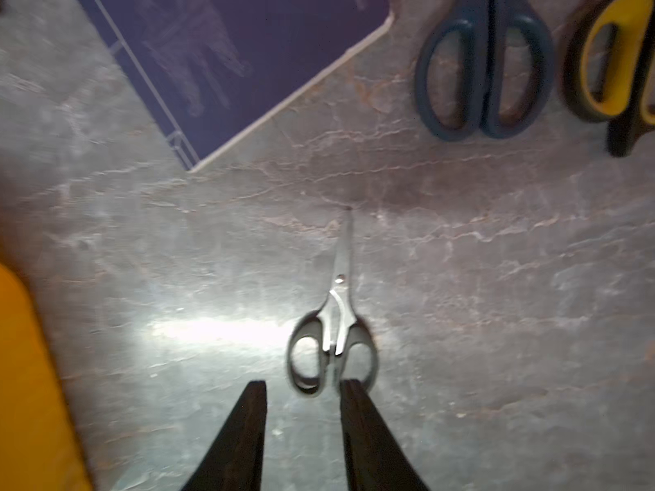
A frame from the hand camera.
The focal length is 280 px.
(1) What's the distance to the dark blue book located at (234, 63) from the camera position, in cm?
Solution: 13.7 centimetres
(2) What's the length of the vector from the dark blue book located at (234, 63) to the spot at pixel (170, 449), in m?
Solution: 0.249 metres
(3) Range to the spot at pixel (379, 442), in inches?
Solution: 2.7 inches
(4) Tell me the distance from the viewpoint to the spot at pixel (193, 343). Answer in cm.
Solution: 18.0 centimetres
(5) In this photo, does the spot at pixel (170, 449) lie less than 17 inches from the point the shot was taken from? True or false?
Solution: true
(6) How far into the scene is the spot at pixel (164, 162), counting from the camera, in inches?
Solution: 6.1 inches
